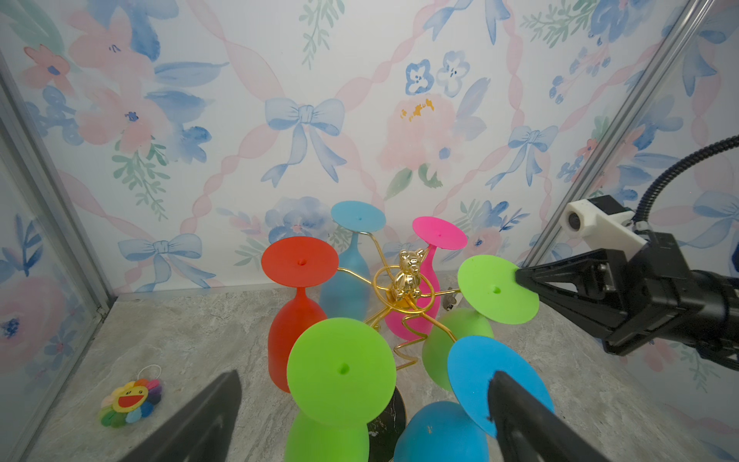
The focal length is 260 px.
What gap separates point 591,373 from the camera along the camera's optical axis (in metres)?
0.60

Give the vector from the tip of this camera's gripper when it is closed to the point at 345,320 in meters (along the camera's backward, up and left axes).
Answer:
(-0.117, -0.013, 0.014)

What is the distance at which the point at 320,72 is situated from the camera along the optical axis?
450 millimetres

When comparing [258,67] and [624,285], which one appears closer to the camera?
[624,285]

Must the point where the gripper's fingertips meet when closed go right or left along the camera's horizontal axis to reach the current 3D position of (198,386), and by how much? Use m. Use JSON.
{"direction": "left", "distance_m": 0.275}

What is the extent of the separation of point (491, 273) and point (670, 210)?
27.27 inches

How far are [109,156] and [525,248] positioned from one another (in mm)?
1091

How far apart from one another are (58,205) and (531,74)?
92.0 centimetres

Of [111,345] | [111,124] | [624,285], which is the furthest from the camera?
[111,345]

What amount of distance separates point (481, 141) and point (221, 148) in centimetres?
56.4

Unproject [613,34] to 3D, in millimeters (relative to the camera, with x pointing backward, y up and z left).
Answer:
(-560, 410, -540)

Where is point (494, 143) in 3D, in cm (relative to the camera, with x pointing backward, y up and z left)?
(-63.1, 21.5, -32.0)

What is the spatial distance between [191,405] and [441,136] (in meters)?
0.61

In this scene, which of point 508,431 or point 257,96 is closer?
point 508,431

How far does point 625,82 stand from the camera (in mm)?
632

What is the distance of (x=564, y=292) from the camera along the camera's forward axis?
0.785ft

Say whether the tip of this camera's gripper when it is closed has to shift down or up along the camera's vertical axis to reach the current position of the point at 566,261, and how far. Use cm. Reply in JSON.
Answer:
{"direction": "up", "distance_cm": 2.9}

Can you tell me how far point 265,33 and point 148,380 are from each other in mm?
551

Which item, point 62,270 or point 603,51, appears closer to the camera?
point 62,270

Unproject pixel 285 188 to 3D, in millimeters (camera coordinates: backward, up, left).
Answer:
(-541, 95, 164)

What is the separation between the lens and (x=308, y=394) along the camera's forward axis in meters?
0.16

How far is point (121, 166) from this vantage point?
0.44m

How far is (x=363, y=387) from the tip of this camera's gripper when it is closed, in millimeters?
91

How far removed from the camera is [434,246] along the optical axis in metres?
0.33

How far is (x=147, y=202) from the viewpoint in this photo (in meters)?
0.48

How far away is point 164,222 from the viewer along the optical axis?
507 millimetres

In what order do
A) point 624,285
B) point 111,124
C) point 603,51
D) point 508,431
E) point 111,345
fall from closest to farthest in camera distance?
1. point 508,431
2. point 624,285
3. point 111,124
4. point 111,345
5. point 603,51
